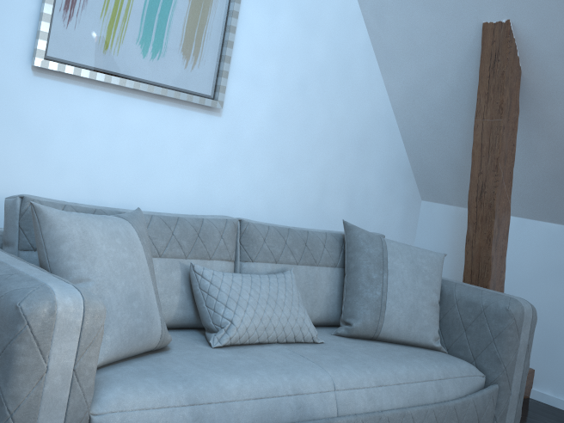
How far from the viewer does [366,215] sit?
14.8ft

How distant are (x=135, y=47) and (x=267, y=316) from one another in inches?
51.6

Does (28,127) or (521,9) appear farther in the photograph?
(521,9)

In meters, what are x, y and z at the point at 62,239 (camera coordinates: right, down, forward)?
(-0.63, 0.08, 2.18)

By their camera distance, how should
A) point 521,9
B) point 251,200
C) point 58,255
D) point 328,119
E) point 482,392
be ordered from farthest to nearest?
point 328,119
point 251,200
point 521,9
point 482,392
point 58,255

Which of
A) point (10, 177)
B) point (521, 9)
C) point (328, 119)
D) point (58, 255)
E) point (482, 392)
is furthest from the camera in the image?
point (328, 119)

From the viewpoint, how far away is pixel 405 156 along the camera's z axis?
467cm

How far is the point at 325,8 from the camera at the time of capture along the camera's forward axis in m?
4.02

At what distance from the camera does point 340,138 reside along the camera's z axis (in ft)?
14.0

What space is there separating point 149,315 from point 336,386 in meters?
0.71

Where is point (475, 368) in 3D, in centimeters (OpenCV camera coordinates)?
(81, 65, 326)

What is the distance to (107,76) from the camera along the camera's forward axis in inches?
125

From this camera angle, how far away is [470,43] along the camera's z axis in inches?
151

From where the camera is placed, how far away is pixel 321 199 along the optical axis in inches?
166

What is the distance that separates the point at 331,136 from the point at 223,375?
82.8 inches

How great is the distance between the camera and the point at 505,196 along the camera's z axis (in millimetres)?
3798

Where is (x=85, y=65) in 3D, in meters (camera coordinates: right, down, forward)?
(-0.81, -0.60, 3.10)

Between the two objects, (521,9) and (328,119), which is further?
(328,119)

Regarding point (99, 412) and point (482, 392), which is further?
point (482, 392)

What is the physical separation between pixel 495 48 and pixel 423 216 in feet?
4.67

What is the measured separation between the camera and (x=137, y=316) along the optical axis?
230 cm

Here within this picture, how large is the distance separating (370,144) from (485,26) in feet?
3.32

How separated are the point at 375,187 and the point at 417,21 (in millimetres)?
1023
